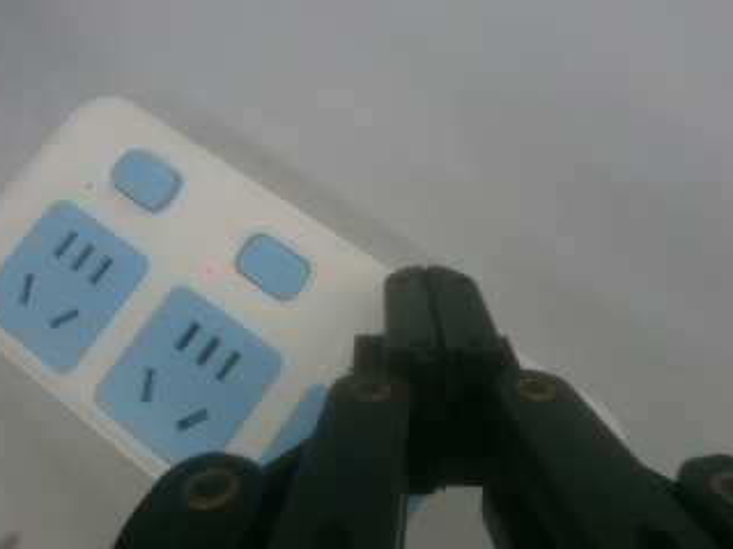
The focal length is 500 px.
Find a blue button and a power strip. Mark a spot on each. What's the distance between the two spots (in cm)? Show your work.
Blue button: pixel (145, 180), depth ~ 12.9 cm
Power strip: pixel (175, 302), depth ~ 12.2 cm
Difference in the image plane ~ 3.3 cm
Depth difference = 12.9 - 12.2 = 0.7 cm
Straight-line distance = sqrt(difference in the image plane**2 + depth difference**2) = sqrt(3.3**2 + 0.7**2) = 3.4 cm
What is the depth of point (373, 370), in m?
0.077
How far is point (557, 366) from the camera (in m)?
0.142
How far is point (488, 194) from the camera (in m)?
0.155
